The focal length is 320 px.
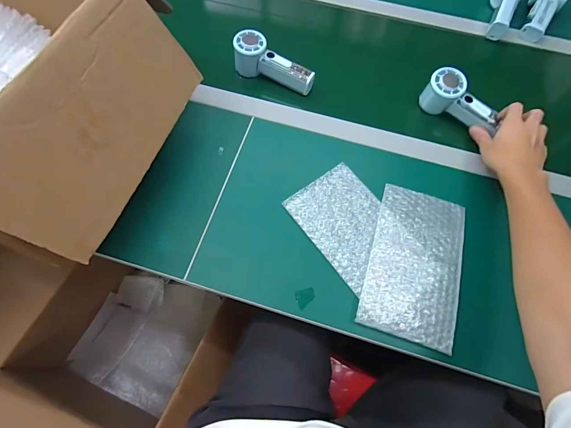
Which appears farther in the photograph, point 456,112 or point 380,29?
point 380,29

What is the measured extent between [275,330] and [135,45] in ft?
1.351

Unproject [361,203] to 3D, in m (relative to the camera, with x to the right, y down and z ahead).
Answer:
(0.114, -0.017, 0.488)

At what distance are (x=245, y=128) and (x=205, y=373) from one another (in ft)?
1.812

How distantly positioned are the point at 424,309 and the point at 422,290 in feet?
0.076

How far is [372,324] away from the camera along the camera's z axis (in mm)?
414

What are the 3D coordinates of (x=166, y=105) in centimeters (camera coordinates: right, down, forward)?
(-16.1, -14.8, 42.6)

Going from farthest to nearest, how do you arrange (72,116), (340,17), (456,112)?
(340,17) → (456,112) → (72,116)

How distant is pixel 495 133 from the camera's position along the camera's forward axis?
1.636 ft

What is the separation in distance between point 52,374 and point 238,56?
949mm

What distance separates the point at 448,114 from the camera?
571 millimetres

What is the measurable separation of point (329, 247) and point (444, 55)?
575mm

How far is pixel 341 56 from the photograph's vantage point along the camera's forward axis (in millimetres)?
774

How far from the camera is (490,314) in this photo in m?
0.440

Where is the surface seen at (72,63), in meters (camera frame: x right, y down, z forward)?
(-0.223, -0.157, 0.325)

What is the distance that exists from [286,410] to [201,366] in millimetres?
372

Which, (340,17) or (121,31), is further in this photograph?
(340,17)

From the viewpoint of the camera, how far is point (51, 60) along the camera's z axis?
1.014ft

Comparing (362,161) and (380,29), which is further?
(380,29)

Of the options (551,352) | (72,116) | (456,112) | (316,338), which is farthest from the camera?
(456,112)

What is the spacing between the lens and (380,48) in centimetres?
72.4

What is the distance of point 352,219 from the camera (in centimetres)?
47.8

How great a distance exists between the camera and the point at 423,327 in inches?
16.24
